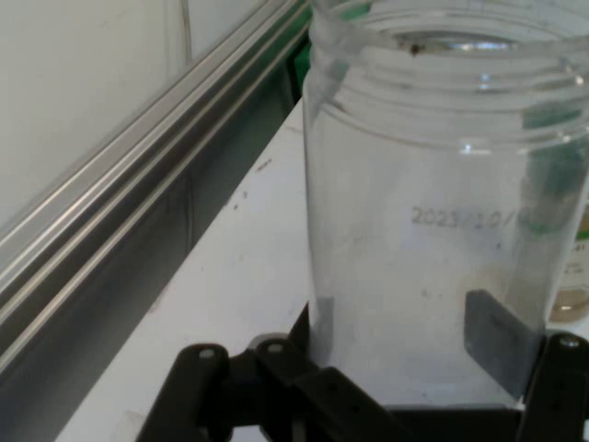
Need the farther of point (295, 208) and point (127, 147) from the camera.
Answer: point (127, 147)
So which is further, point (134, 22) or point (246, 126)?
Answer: point (246, 126)
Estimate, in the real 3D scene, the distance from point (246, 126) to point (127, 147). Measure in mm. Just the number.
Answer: 301
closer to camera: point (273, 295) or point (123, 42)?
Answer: point (273, 295)
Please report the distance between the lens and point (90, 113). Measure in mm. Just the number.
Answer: 579
